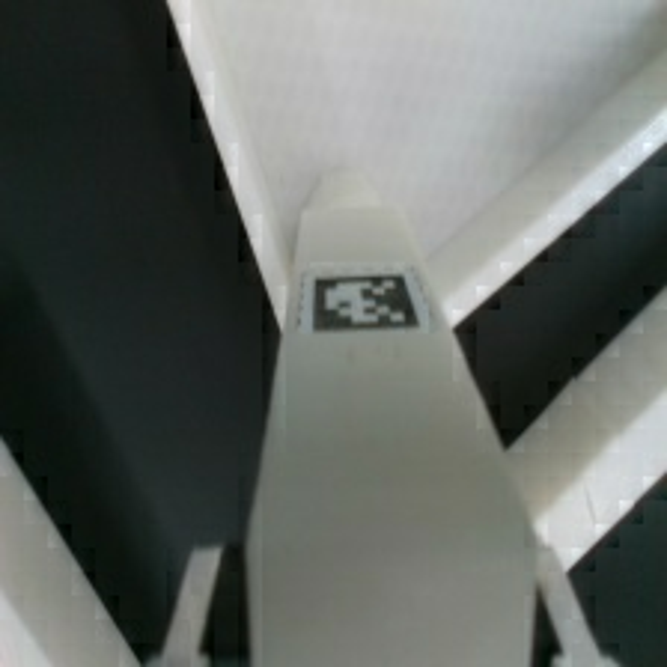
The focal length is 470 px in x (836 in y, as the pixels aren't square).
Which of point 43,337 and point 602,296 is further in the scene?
point 602,296

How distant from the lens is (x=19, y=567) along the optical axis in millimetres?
173

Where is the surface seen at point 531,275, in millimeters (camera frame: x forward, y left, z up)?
(196, -80, 12)

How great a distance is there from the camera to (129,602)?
209 millimetres

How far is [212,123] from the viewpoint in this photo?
156 mm

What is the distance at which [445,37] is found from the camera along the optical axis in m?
0.171

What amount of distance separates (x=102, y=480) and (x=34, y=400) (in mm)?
31

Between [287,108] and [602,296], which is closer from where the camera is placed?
[287,108]

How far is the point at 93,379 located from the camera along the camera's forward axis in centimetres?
18.6

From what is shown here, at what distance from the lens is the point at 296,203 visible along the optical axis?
0.584 feet

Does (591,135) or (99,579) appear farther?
(99,579)

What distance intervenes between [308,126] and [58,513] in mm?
137

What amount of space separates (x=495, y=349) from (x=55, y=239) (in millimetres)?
175

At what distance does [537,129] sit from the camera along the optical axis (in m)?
0.181

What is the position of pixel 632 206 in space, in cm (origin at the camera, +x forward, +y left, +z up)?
(19.4, -12.1, 2.8)

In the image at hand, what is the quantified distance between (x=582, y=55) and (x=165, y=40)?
0.152 m

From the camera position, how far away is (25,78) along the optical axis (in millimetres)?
161

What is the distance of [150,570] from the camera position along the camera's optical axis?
0.206 metres

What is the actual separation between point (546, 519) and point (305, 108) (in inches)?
5.15

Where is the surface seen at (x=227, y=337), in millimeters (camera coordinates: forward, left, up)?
(188, 44, -2)

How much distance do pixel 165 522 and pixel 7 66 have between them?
0.113 m
